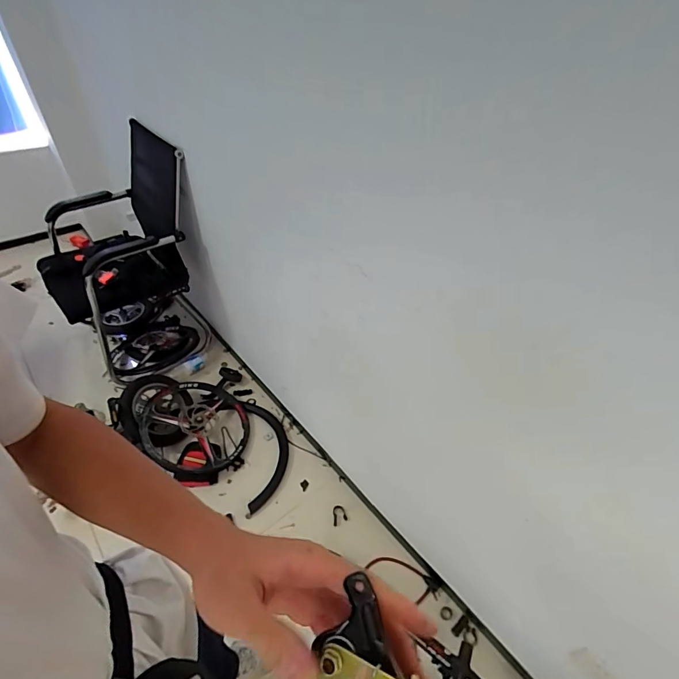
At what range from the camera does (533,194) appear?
1.973 feet

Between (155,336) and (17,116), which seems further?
(17,116)

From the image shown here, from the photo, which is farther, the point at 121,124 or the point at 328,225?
the point at 121,124

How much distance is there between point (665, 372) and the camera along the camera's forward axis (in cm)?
90.6

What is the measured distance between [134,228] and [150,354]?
0.68 metres

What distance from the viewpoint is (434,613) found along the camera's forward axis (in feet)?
4.06

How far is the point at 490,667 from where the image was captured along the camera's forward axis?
114.5cm

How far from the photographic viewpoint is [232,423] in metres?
1.65

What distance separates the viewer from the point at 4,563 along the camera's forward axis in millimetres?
261

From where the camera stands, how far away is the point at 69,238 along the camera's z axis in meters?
2.43

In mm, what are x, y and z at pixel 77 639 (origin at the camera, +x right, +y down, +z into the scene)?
(-199, 228, 303)

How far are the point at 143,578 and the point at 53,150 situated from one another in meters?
2.55

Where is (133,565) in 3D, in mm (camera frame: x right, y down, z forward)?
(-232, 255, 448)

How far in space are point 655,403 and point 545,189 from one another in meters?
0.71

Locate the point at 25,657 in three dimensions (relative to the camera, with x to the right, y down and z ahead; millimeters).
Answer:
(-202, 205, 257)

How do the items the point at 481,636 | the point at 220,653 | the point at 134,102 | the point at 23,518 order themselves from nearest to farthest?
the point at 23,518
the point at 220,653
the point at 481,636
the point at 134,102

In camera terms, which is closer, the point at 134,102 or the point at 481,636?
the point at 481,636

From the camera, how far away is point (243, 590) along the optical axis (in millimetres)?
236

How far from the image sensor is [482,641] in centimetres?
119.6

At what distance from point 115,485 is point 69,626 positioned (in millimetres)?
103

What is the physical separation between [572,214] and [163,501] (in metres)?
0.69

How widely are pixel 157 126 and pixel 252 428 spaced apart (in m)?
1.18

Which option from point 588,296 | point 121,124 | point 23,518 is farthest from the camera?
point 121,124
